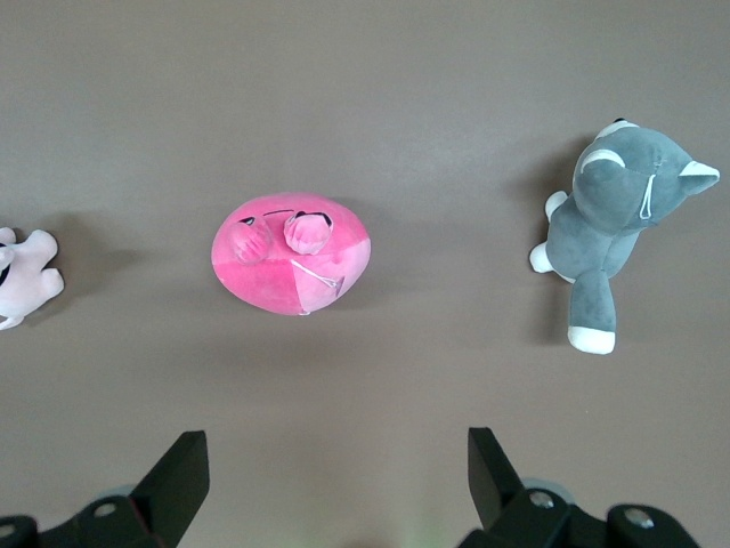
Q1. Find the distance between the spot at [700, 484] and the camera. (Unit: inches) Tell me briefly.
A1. The camera is separated from the spot at [700, 484] by 25.8 in.

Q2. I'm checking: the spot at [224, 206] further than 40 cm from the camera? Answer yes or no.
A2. Yes.

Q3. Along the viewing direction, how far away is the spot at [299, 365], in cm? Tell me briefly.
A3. The spot at [299, 365] sits 64.4 cm from the camera.

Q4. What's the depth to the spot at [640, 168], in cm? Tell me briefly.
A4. The distance from the camera to the spot at [640, 168] is 44.5 cm.

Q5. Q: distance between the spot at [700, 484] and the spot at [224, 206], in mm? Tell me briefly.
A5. Between the spot at [700, 484] and the spot at [224, 206], the distance is 810 mm.

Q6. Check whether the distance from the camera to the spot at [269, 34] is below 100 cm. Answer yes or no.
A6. Yes.

